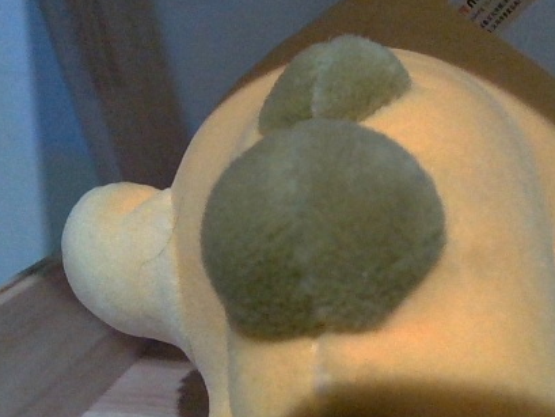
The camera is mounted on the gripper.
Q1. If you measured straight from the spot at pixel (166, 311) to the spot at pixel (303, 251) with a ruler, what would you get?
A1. approx. 8.8 centimeters

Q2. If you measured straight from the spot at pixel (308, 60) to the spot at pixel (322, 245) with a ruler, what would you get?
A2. approx. 3.1 centimeters

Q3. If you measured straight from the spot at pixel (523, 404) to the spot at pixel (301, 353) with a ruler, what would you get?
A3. approx. 3.0 centimeters

